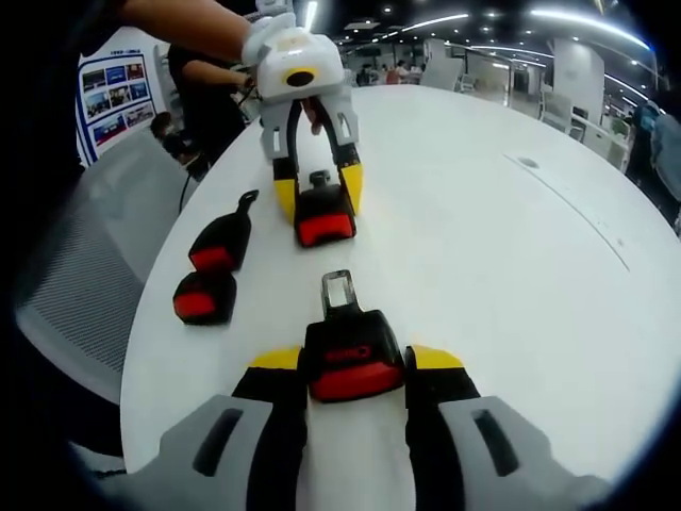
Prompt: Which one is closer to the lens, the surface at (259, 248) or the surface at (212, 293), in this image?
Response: surface at (212, 293)

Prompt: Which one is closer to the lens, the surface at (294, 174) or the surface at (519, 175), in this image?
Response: surface at (294, 174)

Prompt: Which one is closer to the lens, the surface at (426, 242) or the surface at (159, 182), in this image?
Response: surface at (426, 242)

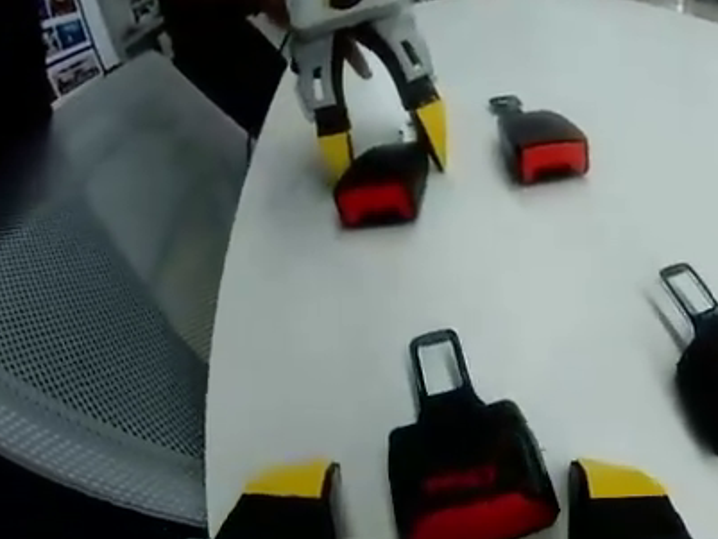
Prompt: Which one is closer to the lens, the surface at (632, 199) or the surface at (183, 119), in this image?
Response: surface at (632, 199)

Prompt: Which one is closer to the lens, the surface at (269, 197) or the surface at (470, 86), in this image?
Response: surface at (269, 197)

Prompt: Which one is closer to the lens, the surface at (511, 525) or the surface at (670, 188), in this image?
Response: surface at (511, 525)

